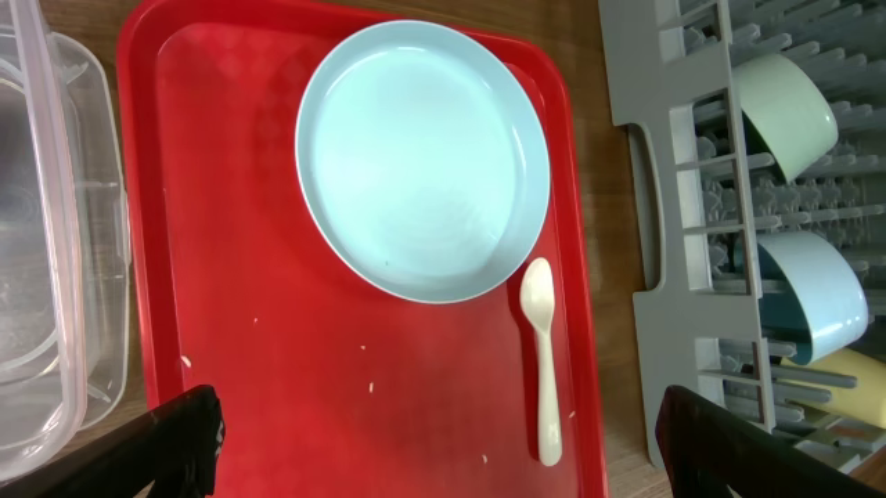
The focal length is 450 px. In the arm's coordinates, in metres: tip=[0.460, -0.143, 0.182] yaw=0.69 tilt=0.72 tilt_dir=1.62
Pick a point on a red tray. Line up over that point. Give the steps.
Red tray: at (294, 336)
Going straight down, the gripper lands at: (291, 334)
Offset right in the image ≈ 0.002 m
Offset up in the image ≈ -0.002 m
Image right, in the arm's axes = (cos(yaw), sin(yaw)) = (cos(0.69), sin(0.69)) = (0.771, 0.637)
Image up, in the arm's axes = (-sin(yaw), cos(yaw)) = (-0.637, 0.771)
Move = offset right · image right + offset up · image up = 0.002 · (0.771, 0.637) + (-0.002) · (-0.637, 0.771) = (0.003, 0.000) m
Goal = tip + move = (0.460, -0.143) + (0.003, 0.000) = (0.463, -0.143) m
Distance to move = √(0.003² + 0.000²) = 0.003 m
Lined up before the move (within 0.02 m)? 0.003 < 0.02, so yes
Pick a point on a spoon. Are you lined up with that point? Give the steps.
Spoon: at (536, 289)
Going straight down, the gripper lands at: (291, 334)
Offset right in the image ≈ 0.176 m
Offset up in the image ≈ 0.029 m
Image right, in the arm's axes = (cos(yaw), sin(yaw)) = (cos(0.69), sin(0.69)) = (0.771, 0.637)
Image up, in the arm's axes = (-sin(yaw), cos(yaw)) = (-0.637, 0.771)
Move = offset right · image right + offset up · image up = 0.176 · (0.771, 0.637) + 0.029 · (-0.637, 0.771) = (0.117, 0.134) m
Goal = tip + move = (0.460, -0.143) + (0.117, 0.134) = (0.577, -0.009) m
Distance to move = √(0.117² + 0.134²) = 0.178 m
Lined up (within 0.02 m)? 0.178 ≥ 0.02, so no
